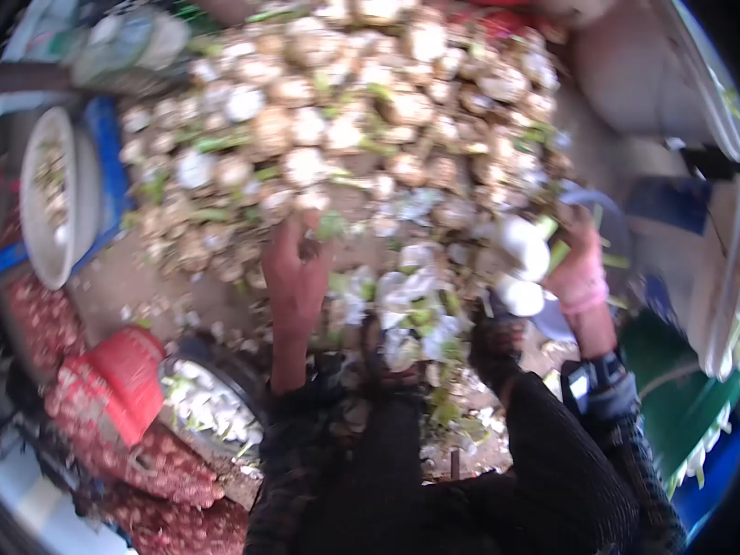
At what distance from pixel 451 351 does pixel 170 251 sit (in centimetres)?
49.2

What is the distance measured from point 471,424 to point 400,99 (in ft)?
1.889

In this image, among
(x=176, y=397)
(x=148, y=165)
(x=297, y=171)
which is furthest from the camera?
(x=176, y=397)

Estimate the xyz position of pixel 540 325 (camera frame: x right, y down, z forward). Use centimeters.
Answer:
(26.9, 7.5, 38.2)

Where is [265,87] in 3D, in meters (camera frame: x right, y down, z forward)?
(-0.101, -0.193, 0.224)

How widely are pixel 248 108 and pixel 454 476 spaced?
0.746 meters

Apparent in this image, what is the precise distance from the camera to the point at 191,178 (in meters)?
0.290

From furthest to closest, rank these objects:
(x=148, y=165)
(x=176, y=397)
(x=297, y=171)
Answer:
(x=176, y=397) > (x=148, y=165) > (x=297, y=171)

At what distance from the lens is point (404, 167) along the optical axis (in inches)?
13.69

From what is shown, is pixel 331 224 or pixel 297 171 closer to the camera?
pixel 297 171

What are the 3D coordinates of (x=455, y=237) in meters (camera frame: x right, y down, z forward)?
(0.127, -0.059, 0.405)

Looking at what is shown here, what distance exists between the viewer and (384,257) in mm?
433

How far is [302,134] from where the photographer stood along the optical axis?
0.283 m

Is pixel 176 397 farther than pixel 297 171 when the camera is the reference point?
Yes

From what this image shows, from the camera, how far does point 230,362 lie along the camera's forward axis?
0.482 metres

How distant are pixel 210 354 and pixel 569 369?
0.563 meters

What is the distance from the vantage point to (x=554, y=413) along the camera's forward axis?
0.220m

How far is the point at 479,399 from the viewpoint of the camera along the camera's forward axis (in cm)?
53.0

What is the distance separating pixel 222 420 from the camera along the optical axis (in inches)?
18.88

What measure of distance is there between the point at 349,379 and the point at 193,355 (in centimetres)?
30.6

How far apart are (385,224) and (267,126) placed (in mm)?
225

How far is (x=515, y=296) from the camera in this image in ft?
0.893
